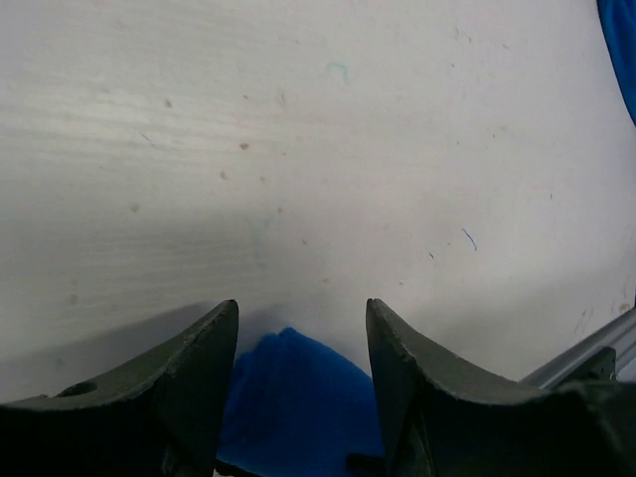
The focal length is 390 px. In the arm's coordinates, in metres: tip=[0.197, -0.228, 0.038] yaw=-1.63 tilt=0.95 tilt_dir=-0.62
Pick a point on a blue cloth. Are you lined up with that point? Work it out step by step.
Blue cloth: at (301, 402)
Where the gripper would land if lowered vertically: (263, 292)
Gap right in the image ≈ 0.008 m
Gap up in the image ≈ -0.046 m
Image right, in the arm's axes = (cos(yaw), sin(yaw)) = (cos(-1.63), sin(-1.63)) = (-0.059, -0.998)
Image up, in the arm's axes = (-sin(yaw), cos(yaw)) = (0.998, -0.059)
Move = gap right × image right + gap up × image up = 0.008 × (-0.059, -0.998) + (-0.046) × (0.998, -0.059) = (-0.046, -0.005) m
New position = tip + move = (0.197, -0.228) + (-0.046, -0.005) = (0.151, -0.233) m
Length of the move = √((-0.046)² + (-0.005)²) = 0.046 m
Lined up (within 0.02 m)? 0.046 ≥ 0.02, so no
